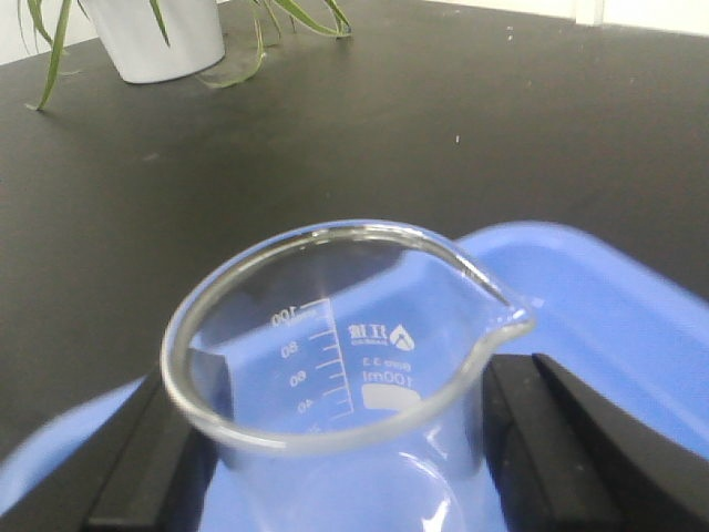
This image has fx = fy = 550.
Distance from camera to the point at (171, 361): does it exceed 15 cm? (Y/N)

N

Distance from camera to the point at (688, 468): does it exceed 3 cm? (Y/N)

Y

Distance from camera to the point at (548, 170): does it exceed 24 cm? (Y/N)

Y

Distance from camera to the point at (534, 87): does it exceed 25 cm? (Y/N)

Y

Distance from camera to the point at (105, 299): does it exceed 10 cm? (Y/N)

Y

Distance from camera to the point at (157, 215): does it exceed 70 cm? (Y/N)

N

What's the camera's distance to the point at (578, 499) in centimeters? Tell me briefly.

About 7.4 cm.

